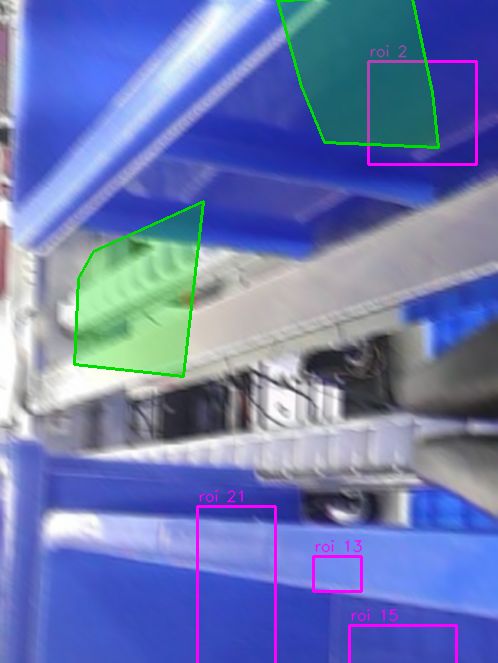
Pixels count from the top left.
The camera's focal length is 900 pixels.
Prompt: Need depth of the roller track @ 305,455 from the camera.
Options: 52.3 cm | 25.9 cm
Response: 52.3 cm

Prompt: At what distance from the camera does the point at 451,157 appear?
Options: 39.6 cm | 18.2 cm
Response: 39.6 cm

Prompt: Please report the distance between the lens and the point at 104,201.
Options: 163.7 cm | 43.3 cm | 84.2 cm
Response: 43.3 cm

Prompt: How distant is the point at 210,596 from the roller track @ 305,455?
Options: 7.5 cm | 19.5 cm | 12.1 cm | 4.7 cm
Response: 12.1 cm

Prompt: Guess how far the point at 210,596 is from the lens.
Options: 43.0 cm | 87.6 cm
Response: 43.0 cm

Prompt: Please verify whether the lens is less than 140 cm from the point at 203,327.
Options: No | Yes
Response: Yes

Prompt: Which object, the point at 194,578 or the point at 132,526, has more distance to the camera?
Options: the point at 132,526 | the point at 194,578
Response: the point at 194,578

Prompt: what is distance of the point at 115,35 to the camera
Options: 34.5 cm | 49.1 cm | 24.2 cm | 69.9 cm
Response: 49.1 cm

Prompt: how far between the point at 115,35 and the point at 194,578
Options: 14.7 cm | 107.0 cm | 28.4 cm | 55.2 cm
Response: 28.4 cm

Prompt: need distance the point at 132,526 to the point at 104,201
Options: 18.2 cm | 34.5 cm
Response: 18.2 cm

